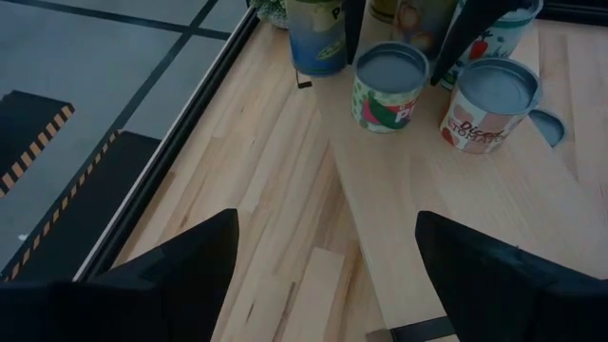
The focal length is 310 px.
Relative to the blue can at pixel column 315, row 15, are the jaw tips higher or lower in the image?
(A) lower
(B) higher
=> A
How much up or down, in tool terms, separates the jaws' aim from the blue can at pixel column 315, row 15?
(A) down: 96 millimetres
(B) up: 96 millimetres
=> B
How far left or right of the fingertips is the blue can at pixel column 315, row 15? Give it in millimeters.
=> left: 2 millimetres
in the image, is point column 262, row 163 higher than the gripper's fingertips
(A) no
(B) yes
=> B
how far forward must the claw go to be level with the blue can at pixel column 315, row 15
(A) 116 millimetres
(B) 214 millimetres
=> B
